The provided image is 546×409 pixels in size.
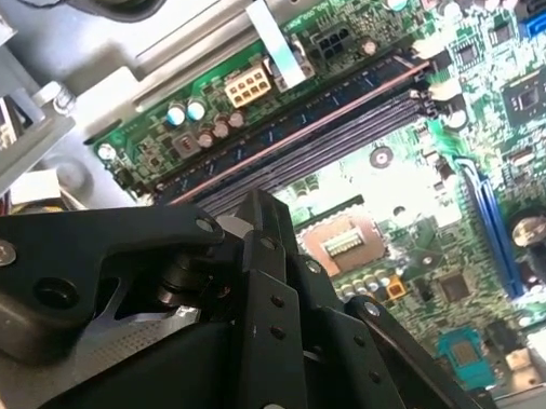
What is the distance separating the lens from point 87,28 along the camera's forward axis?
198mm

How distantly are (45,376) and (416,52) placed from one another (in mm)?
176

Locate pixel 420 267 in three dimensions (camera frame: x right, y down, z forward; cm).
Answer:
(8.8, 3.8, 25.9)

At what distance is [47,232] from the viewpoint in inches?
3.06

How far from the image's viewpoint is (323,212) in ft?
0.778

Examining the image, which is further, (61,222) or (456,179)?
(456,179)

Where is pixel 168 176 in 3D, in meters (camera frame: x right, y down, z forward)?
(-0.053, -0.014, 0.216)

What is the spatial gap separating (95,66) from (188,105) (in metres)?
0.053

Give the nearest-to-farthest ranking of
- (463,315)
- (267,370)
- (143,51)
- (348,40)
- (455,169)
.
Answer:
(267,370)
(348,40)
(143,51)
(455,169)
(463,315)

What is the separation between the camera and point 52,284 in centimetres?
6.9

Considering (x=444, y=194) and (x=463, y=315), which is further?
(x=463, y=315)

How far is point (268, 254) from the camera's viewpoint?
113 mm

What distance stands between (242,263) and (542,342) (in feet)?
0.862

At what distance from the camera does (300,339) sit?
8.3 centimetres

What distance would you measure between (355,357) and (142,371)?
0.041 m

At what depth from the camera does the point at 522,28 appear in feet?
0.627

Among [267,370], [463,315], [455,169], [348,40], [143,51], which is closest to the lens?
[267,370]

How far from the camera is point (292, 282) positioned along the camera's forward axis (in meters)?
0.117

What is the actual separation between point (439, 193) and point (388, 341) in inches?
5.84

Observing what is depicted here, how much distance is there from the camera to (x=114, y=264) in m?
0.087

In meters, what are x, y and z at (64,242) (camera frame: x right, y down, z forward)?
(-0.039, 0.007, 0.078)

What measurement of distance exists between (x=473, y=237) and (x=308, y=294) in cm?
17.7

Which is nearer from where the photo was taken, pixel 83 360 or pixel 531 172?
pixel 83 360
